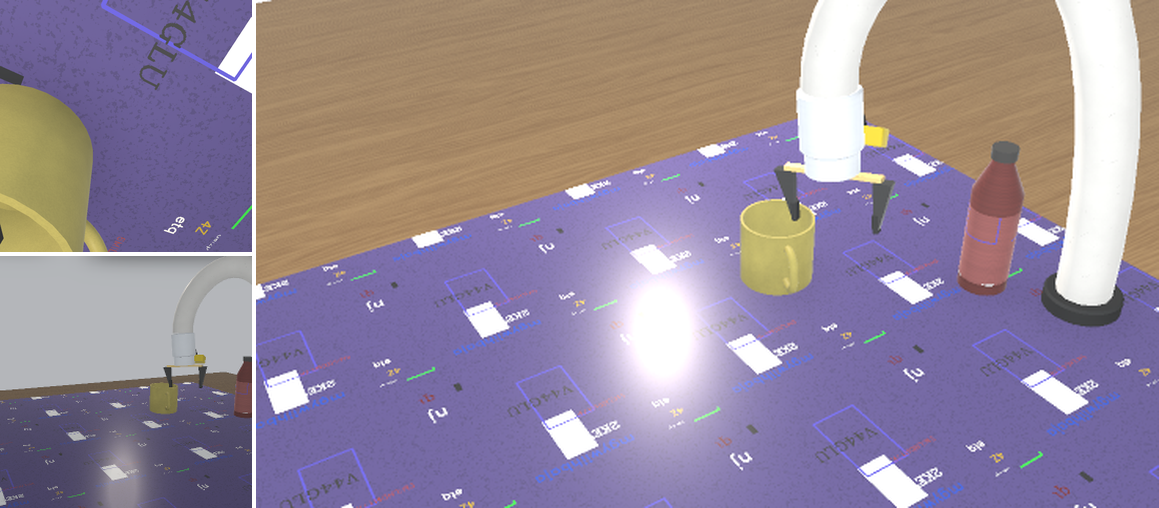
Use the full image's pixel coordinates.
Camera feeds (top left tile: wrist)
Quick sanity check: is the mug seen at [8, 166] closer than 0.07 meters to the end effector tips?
Yes.

